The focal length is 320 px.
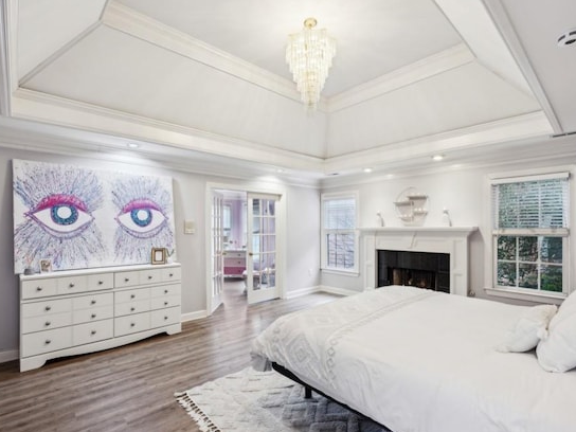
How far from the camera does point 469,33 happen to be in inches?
93.4

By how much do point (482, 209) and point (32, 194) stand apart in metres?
5.55

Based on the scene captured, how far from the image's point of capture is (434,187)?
4912 millimetres

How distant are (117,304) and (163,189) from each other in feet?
5.21

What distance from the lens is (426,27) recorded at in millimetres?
2943

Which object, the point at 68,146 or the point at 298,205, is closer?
the point at 68,146

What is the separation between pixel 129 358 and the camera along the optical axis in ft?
11.0

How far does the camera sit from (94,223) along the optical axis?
3810mm

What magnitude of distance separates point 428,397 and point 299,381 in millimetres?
989

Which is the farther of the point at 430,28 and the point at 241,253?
the point at 241,253

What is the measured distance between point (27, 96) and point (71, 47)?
671 mm

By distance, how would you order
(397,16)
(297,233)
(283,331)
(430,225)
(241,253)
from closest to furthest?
1. (283,331)
2. (397,16)
3. (430,225)
4. (297,233)
5. (241,253)

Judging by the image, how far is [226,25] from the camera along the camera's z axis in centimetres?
298

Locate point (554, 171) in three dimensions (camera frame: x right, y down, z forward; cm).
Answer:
(324, -55, 380)

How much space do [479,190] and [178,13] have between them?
426 cm

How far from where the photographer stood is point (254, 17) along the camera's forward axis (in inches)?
112

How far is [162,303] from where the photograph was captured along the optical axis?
4017 mm

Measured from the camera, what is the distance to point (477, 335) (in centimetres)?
202

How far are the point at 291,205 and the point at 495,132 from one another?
349cm

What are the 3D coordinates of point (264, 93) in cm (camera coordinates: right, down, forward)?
(-31, -158, 407)

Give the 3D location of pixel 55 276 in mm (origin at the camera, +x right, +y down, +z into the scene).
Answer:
(-2372, 621, 3250)

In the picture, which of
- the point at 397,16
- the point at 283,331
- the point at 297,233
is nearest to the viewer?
the point at 283,331

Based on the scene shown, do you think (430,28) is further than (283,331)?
Yes
